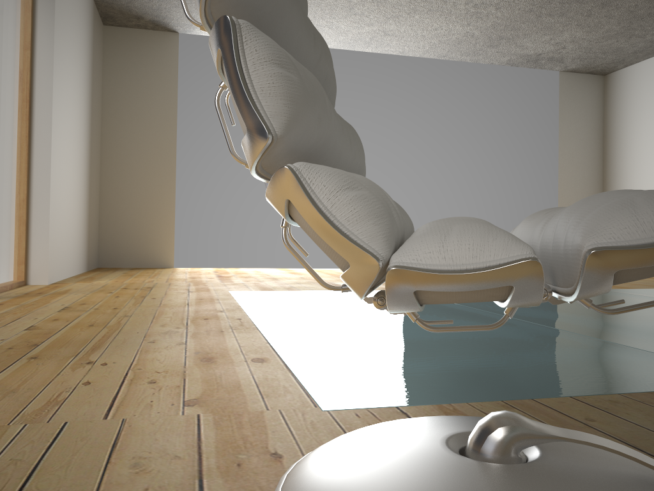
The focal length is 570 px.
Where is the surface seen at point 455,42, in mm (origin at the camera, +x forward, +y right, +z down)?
(6057, 1370, -1988)

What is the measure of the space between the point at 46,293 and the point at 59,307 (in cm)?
72

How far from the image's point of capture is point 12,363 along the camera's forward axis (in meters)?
1.42

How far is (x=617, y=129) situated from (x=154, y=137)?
5.45 metres

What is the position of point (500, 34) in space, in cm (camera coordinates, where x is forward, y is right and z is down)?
(579, 177, -199)

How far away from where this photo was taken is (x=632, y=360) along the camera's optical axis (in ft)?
5.18

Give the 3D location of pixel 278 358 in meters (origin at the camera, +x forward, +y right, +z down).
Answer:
(1.53, -0.13, 0.35)

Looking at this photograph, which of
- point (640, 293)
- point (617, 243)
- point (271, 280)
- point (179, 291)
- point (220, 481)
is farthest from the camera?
point (271, 280)

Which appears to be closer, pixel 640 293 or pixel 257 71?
pixel 257 71

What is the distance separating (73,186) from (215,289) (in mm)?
1681

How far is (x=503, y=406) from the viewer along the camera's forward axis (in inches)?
43.8

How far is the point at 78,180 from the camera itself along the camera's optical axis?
461 centimetres

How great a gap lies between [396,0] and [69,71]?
279 centimetres

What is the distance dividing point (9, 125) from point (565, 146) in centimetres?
609

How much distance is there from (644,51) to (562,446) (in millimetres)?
6745

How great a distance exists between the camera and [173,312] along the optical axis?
2424mm

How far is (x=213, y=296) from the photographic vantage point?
10.2ft

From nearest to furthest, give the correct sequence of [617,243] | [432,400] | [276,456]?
1. [617,243]
2. [276,456]
3. [432,400]

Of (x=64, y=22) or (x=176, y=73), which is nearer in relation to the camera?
(x=64, y=22)

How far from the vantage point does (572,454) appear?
2.29 ft

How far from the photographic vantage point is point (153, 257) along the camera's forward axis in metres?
5.82

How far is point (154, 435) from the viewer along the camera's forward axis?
0.92 m

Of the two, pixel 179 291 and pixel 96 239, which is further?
pixel 96 239
